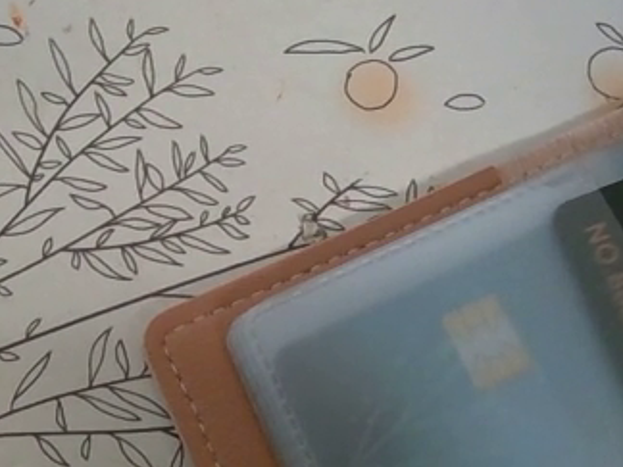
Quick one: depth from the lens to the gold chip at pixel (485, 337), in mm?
107 millimeters
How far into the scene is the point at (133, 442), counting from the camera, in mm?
103 millimeters
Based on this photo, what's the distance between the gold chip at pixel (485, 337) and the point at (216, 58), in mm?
56 millimeters
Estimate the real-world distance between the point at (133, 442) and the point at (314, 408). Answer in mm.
26 millimeters
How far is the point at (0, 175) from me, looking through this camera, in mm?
106 millimeters
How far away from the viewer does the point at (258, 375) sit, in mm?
104 millimeters
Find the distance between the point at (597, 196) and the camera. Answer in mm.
111 millimeters
